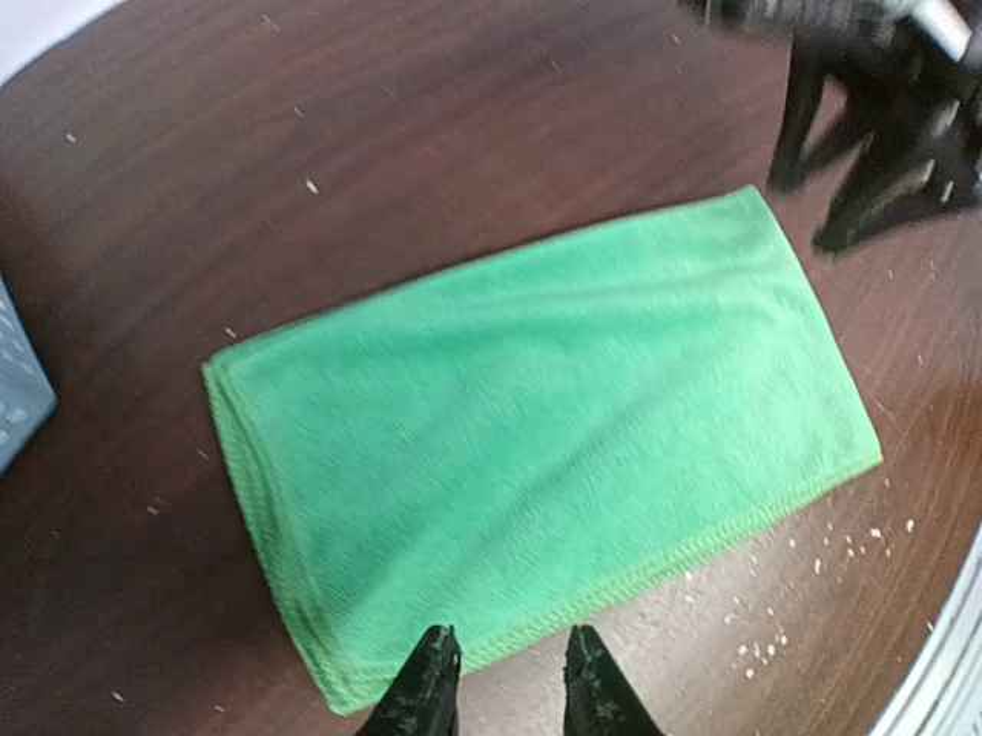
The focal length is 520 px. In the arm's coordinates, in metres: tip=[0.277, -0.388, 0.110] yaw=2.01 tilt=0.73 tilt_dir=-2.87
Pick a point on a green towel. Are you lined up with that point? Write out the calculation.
Green towel: at (488, 448)
Where the gripper would land if it went straight down: (472, 597)
Gap right in the picture ≈ 0.006 m
Gap up in the picture ≈ 0.057 m
Picture right, in the arm's axes = (cos(yaw), sin(yaw)) = (cos(2.01), sin(2.01)) = (-0.425, 0.905)
Picture up, in the arm's axes = (-sin(yaw), cos(yaw)) = (-0.905, -0.425)
Move = gap right × picture right + gap up × picture up = 0.006 × (-0.425, 0.905) + 0.057 × (-0.905, -0.425) = (-0.054, -0.019) m
Target = tip + move = (0.277, -0.388) + (-0.054, -0.019) = (0.223, -0.407) m
Distance to move = √((-0.054)² + (-0.019)²) = 0.057 m
Lined up (within 0.02 m)? 0.057 ≥ 0.02, so no
